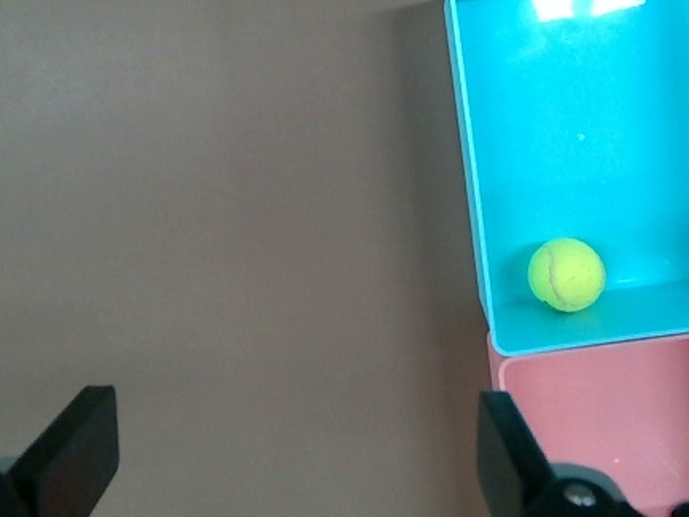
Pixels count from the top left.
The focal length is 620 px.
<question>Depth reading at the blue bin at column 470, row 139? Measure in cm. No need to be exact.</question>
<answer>48 centimeters.</answer>
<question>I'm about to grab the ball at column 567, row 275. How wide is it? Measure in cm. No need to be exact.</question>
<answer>7 centimeters.</answer>
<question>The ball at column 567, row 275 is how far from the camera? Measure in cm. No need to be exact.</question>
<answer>54 centimeters.</answer>
